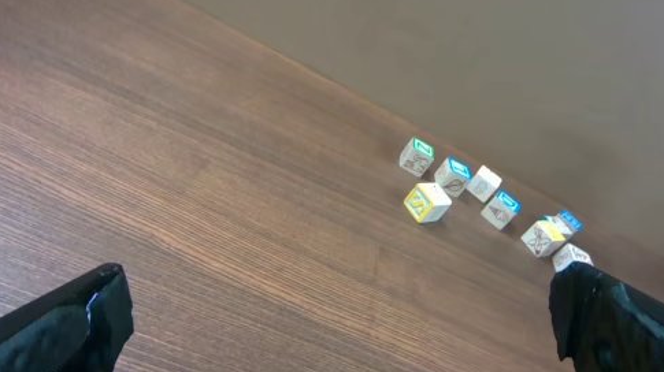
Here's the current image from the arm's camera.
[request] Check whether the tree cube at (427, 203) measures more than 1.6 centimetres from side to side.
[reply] Yes
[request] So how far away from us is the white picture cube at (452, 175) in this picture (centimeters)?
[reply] 51.5 centimetres
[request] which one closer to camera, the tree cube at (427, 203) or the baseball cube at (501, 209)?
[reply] The tree cube
